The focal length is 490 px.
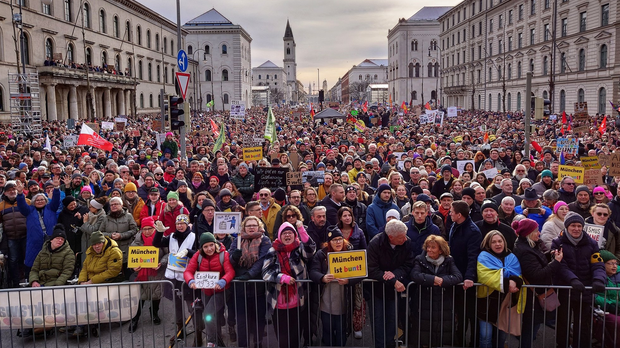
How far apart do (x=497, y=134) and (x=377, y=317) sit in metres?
18.1

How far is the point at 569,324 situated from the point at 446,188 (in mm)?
4379

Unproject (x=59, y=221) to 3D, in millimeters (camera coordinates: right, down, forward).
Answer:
(-4000, 758, 7761)

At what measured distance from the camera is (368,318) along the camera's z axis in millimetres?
7082

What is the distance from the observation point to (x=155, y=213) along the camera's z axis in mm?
8121

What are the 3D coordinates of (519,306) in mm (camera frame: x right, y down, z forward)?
(2297, 1451, 5344)

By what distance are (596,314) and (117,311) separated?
18.5 feet

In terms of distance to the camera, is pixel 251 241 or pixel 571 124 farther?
pixel 571 124

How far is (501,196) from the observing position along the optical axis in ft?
27.0

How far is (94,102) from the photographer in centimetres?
4641

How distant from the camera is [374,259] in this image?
553 cm

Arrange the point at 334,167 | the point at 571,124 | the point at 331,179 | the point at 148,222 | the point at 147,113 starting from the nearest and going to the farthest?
the point at 148,222 → the point at 331,179 → the point at 334,167 → the point at 571,124 → the point at 147,113

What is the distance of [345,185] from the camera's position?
9.05 metres

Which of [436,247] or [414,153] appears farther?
[414,153]

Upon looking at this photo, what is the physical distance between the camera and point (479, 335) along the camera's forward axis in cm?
575

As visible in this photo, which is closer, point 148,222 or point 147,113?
point 148,222

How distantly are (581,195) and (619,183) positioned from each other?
0.63 meters

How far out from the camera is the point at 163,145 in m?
16.3

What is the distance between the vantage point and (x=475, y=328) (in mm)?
5395

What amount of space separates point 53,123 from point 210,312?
2928 centimetres

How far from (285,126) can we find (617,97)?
1078 inches

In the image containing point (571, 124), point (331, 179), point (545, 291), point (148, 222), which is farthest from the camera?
point (571, 124)

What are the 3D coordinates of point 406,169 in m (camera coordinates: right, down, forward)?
(2.23, -0.10, 11.27)
